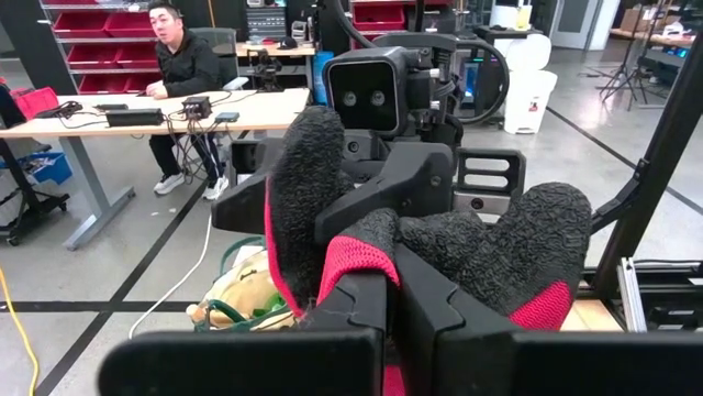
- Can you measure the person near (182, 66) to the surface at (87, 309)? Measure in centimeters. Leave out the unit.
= 153.7
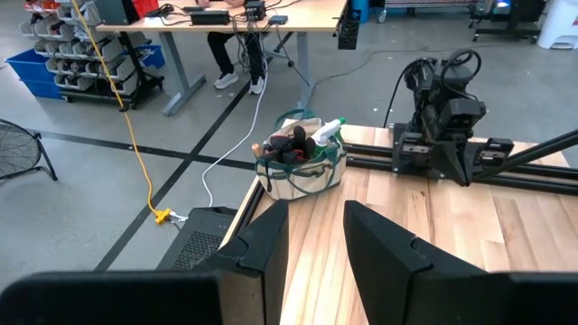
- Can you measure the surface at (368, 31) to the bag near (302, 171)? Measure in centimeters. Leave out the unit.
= 379.1
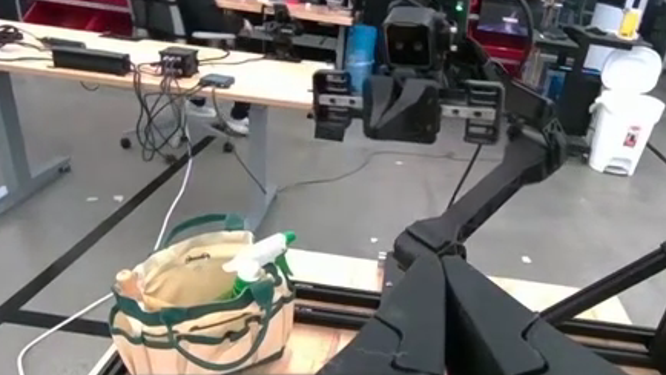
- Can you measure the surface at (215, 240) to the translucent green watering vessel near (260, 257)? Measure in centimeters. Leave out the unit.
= 9.4
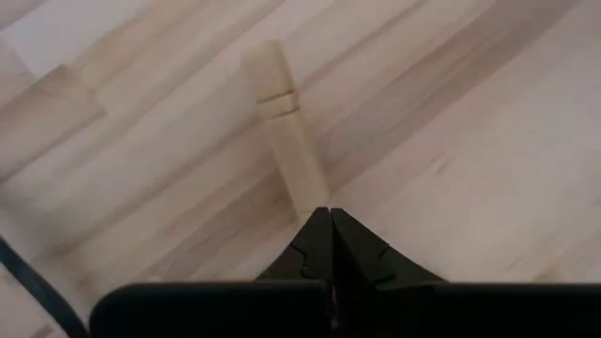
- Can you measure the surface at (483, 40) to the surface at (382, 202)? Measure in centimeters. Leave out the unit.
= 9.8
